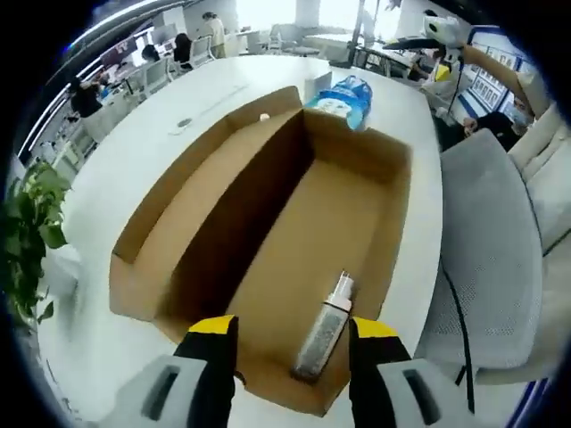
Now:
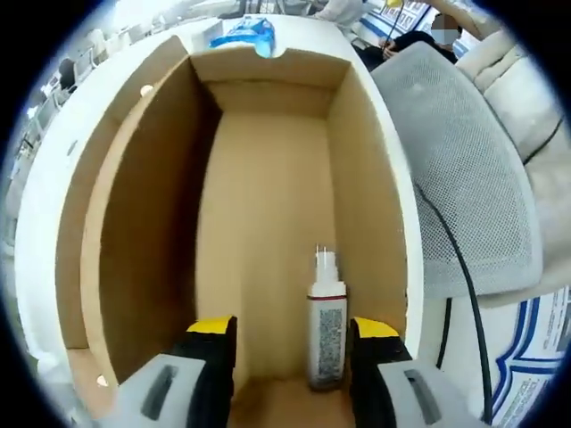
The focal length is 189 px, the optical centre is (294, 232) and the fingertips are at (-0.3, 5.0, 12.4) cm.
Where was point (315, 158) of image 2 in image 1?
[368, 214]
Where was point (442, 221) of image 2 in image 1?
[455, 297]
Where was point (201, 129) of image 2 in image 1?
[295, 164]
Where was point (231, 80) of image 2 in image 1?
[326, 136]
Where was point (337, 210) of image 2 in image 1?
[368, 254]
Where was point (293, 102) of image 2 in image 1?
[368, 167]
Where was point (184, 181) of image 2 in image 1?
[272, 197]
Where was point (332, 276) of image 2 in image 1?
[345, 295]
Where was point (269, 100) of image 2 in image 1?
[350, 160]
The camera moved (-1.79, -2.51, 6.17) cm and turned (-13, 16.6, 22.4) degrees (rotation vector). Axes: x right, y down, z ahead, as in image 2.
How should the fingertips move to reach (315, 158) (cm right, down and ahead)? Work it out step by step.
In image 1: (368, 214)
Lens distortion: too large to triangulate
Depth ≈ 18.5 cm
Right of the camera ≈ 2.2 cm
Down from the camera ≈ -7.8 cm
Offset = (right, down, depth) − fingertips = (2.2, -7.8, 18.5) − (-0.3, 5.0, 12.4) = (2.5, -12.8, 6.1) cm
Would closing now pinch that exact spot? no
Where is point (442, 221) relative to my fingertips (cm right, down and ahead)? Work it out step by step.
In image 1: (455, 297)
Lens distortion: too large to triangulate
Depth ≈ 18.9 cm
Right of the camera ≈ 19.4 cm
Down from the camera ≈ -1.4 cm
Offset = (right, down, depth) − fingertips = (19.4, -1.4, 18.9) − (-0.3, 5.0, 12.4) = (19.7, -6.4, 6.5) cm
Would closing now pinch that exact spot? no
